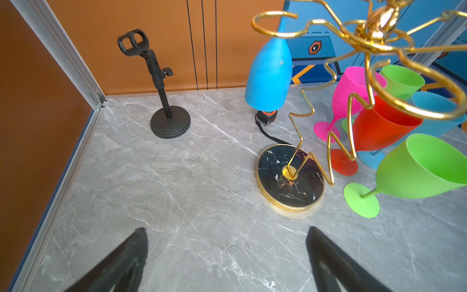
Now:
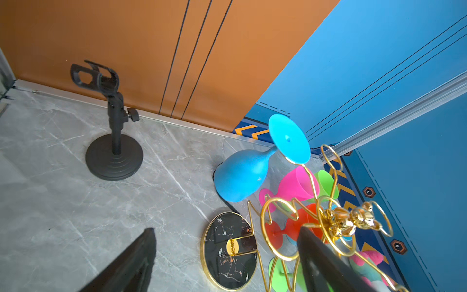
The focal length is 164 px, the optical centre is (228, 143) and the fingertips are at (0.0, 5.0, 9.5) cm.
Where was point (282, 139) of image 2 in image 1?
out of view
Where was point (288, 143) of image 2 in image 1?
out of view
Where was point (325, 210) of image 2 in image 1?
[355, 29]
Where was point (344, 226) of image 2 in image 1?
[380, 25]
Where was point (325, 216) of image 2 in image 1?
[358, 35]
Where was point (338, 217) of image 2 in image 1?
[372, 21]
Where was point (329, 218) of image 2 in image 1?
[362, 32]
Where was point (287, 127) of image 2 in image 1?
out of view
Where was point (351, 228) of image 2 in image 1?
[390, 20]
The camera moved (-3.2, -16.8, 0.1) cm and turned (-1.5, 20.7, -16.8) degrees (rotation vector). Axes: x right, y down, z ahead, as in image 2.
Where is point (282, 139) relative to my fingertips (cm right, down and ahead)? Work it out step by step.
Same point in image 1: out of view, so can't triangulate
Estimated depth: about 21.8 cm
Right of the camera: about 7.1 cm
Down from the camera: about -0.4 cm
From the fingertips = (right, down, depth) - fingertips = (7.1, -0.4, 21.8) - (0.0, 5.0, 9.5) = (7.1, -5.4, 12.3) cm
If I closed now, would that point be between the fingertips? no
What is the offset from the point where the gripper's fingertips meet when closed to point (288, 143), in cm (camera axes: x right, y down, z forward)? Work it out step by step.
Same point in image 1: out of view, so can't triangulate
Estimated depth: about 22.2 cm
Right of the camera = (x - centre x) * depth / focal length = (288 - 228) * 22.2 / 164 = 8.1 cm
Down from the camera = (y - centre y) * depth / focal length = (143 - 143) * 22.2 / 164 = 0.0 cm
From the fingertips = (right, down, depth) - fingertips = (8.1, 0.0, 22.2) - (0.0, 5.0, 9.5) = (8.1, -5.0, 12.7) cm
If I closed now, would that point be between the fingertips? no
